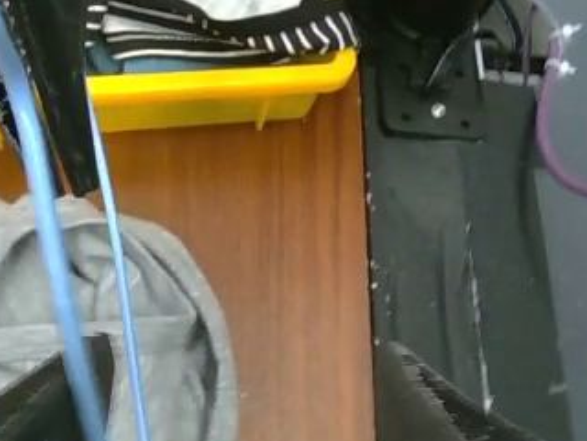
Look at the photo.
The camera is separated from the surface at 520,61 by 0.506m.
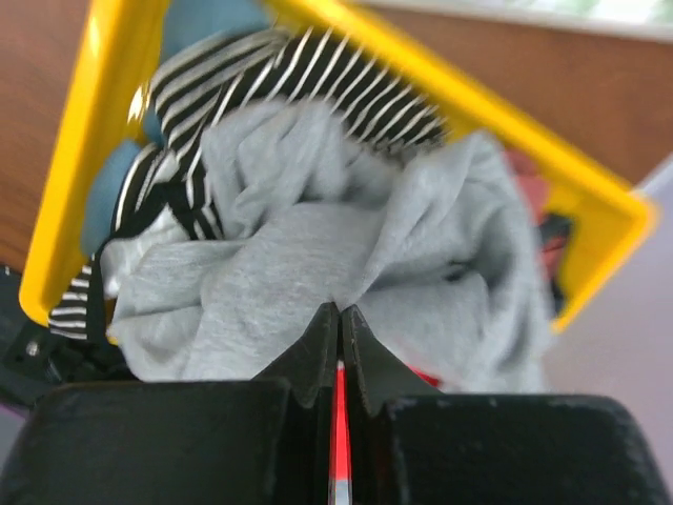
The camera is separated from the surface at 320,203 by 0.202m.
